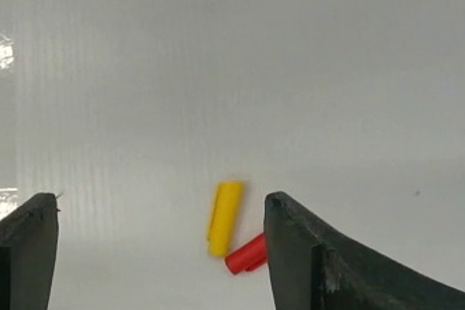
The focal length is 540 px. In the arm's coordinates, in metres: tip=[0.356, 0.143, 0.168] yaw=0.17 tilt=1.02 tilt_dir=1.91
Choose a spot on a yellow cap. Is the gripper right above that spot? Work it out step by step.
Yellow cap: pixel (225, 217)
Spot straight below the gripper: (234, 204)
Offset right in the picture ≈ -0.005 m
Offset up in the picture ≈ -0.007 m
Picture right, in the arm's axes = (cos(yaw), sin(yaw)) = (cos(0.17), sin(0.17)) = (0.986, 0.169)
Picture up, in the arm's axes = (-sin(yaw), cos(yaw)) = (-0.169, 0.986)
Move = offset right · picture right + offset up · picture up = -0.005 · (0.986, 0.169) + (-0.007) · (-0.169, 0.986) = (-0.004, -0.008) m
Target = tip + move = (0.356, 0.143) + (-0.004, -0.008) = (0.352, 0.135) m
Distance to move = √((-0.004)² + (-0.008)²) = 0.009 m
Lined up (within 0.02 m)? 0.009 < 0.02, so yes
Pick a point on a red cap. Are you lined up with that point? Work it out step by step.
Red cap: pixel (246, 254)
Spot straight below the gripper: (234, 204)
Offset right in the picture ≈ 0.006 m
Offset up in the picture ≈ -0.026 m
Picture right, in the arm's axes = (cos(yaw), sin(yaw)) = (cos(0.17), sin(0.17)) = (0.986, 0.169)
Picture up, in the arm's axes = (-sin(yaw), cos(yaw)) = (-0.169, 0.986)
Move = offset right · picture right + offset up · picture up = 0.006 · (0.986, 0.169) + (-0.026) · (-0.169, 0.986) = (0.010, -0.025) m
Target = tip + move = (0.356, 0.143) + (0.010, -0.025) = (0.366, 0.118) m
Distance to move = √(0.010² + (-0.025)²) = 0.027 m
Lined up (within 0.02 m)? 0.027 ≥ 0.02, so no
